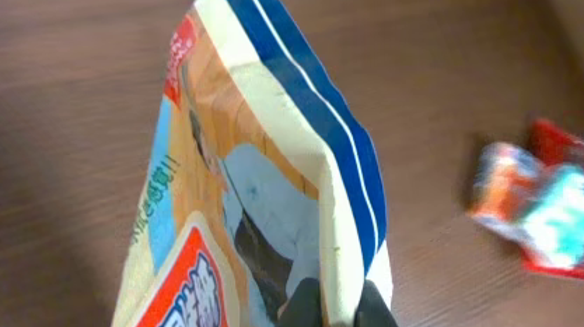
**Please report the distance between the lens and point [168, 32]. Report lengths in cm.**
33.9

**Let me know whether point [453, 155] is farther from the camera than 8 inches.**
Yes

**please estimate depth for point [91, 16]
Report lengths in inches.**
12.6

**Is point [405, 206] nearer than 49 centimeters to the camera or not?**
Yes

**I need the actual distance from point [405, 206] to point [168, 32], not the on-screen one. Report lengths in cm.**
22.9

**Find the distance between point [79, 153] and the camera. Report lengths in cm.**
29.4

